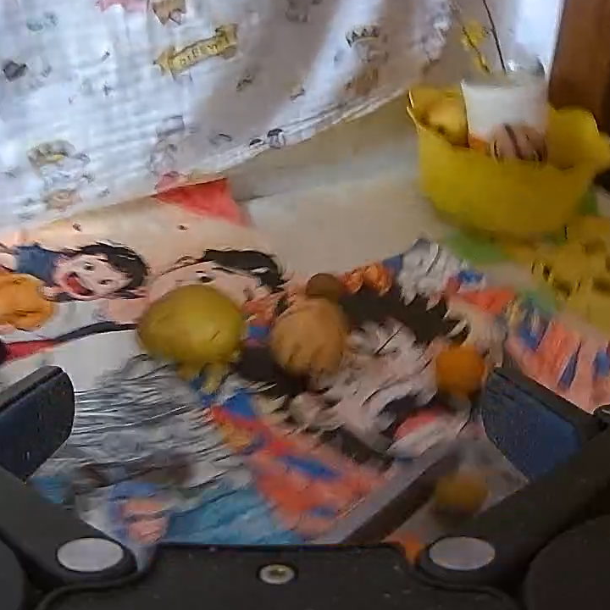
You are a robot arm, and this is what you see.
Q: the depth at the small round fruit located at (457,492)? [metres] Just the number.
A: 0.317
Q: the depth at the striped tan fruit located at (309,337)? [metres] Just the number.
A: 0.401
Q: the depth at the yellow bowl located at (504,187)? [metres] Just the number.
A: 0.531
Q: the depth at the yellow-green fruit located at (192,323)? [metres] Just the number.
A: 0.398
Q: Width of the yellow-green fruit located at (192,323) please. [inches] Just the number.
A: 2.6
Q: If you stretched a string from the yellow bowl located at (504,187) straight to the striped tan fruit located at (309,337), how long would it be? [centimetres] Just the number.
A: 24.4
